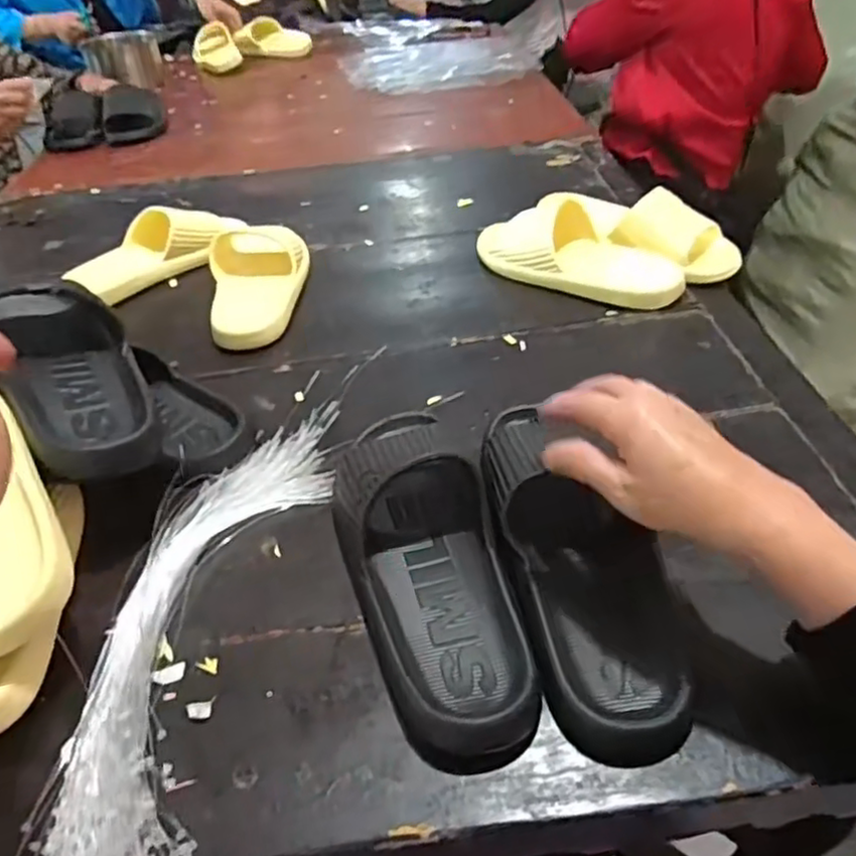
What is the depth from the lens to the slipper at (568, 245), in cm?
75.1
